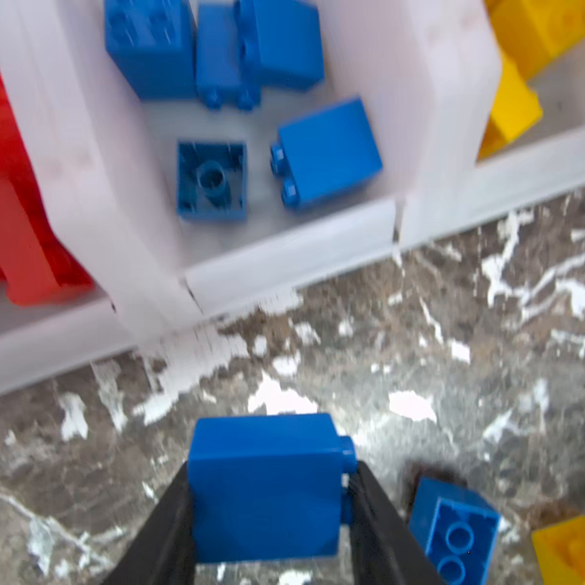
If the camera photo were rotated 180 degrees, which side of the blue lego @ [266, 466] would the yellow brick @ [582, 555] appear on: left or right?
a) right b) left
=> b
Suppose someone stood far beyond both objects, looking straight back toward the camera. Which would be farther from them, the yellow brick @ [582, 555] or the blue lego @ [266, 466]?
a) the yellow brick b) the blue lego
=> b
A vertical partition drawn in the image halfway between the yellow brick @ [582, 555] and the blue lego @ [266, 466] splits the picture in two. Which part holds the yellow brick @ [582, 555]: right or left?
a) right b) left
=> a
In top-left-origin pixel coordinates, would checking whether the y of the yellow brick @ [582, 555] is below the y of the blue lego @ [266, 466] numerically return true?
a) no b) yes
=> a
